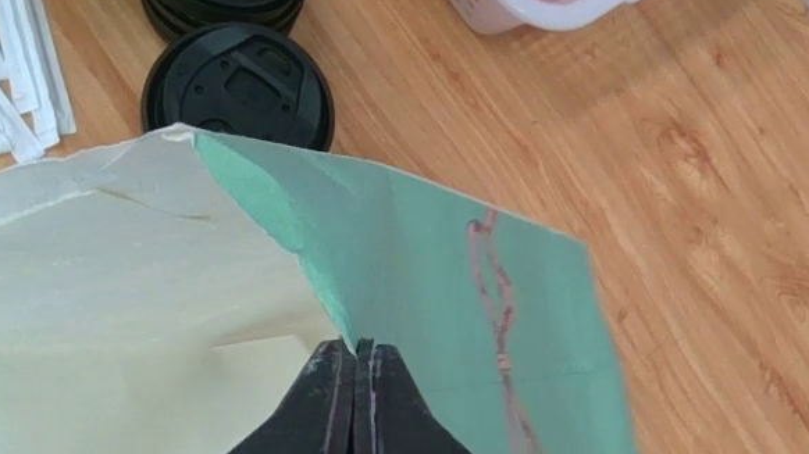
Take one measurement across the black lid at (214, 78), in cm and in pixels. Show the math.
Actual span ≈ 8.1 cm
Endpoints: (150, 71), (329, 92)
Span in the image = √((329 - 150)² + (92 - 71)²) = 180 px
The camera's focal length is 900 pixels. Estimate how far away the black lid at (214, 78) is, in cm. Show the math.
Distance from the camera = focal length · actual span / span in the image = 900 · 8.1 / 180 = 40.5 cm
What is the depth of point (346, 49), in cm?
53.4
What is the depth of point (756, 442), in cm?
54.7
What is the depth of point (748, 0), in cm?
61.2
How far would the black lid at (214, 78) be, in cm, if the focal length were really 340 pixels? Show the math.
Distance from the camera = focal length · actual span / span in the image = 340 · 8.1 / 180 = 15.3 cm
